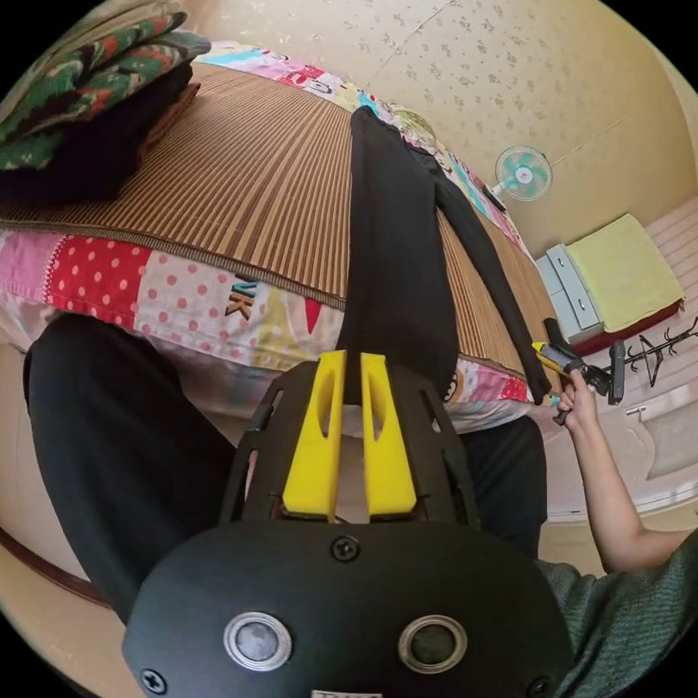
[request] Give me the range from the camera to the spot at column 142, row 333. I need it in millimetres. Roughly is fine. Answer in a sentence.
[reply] Seen from the camera, the spot at column 142, row 333 lies at a depth of 193mm.
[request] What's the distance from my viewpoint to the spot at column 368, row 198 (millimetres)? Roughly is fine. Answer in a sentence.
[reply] The spot at column 368, row 198 is at a depth of 421mm.
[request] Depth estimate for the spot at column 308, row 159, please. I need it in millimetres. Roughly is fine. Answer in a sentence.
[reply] The distance from the camera to the spot at column 308, row 159 is 382mm.
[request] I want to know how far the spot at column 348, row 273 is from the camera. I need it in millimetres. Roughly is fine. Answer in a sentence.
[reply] The depth of the spot at column 348, row 273 is 309mm.
